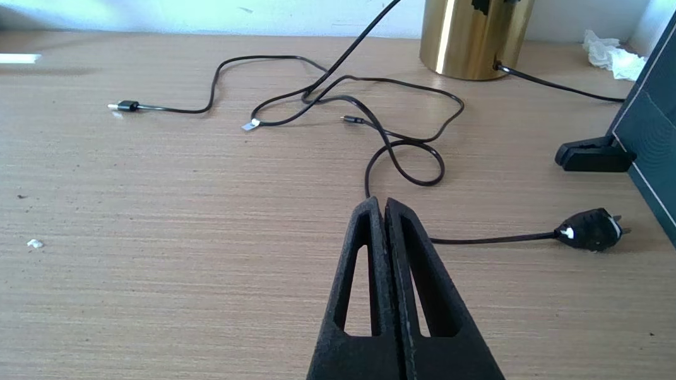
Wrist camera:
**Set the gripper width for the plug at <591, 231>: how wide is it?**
0.031 metres

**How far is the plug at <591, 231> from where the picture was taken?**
0.305 metres

